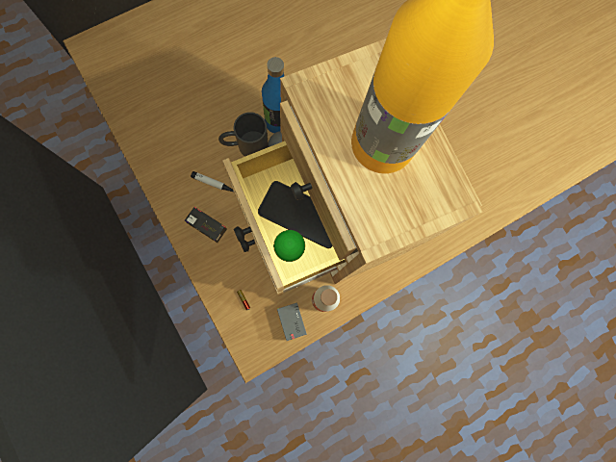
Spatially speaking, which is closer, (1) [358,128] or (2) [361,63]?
(1) [358,128]

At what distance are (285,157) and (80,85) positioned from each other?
1479mm

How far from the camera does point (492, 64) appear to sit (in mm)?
1054

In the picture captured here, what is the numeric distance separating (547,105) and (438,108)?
2.613ft

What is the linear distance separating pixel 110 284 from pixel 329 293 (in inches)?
29.84

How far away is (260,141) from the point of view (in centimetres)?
89.8

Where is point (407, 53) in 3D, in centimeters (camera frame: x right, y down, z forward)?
(8.1, -14.5, 35.7)

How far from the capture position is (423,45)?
0.345 m

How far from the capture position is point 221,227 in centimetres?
91.5

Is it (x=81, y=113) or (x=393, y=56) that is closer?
(x=393, y=56)

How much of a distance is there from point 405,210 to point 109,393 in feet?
2.361

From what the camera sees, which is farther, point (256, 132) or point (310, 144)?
point (256, 132)

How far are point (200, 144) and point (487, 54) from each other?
73.4 cm

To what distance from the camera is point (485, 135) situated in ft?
3.338

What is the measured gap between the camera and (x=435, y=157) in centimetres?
59.7

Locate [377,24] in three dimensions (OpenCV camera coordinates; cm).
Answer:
(16.9, -50.0, 106.0)

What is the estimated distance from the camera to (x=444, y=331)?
1734mm

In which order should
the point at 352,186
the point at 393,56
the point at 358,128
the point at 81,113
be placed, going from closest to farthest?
the point at 393,56, the point at 358,128, the point at 352,186, the point at 81,113

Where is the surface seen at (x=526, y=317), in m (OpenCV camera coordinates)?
(0.876, 0.346, 1.761)

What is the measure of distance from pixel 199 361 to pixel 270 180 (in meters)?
1.085

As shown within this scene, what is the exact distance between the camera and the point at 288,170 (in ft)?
2.730

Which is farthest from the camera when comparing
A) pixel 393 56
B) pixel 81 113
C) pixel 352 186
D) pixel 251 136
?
pixel 81 113

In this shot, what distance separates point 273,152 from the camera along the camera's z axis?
765mm
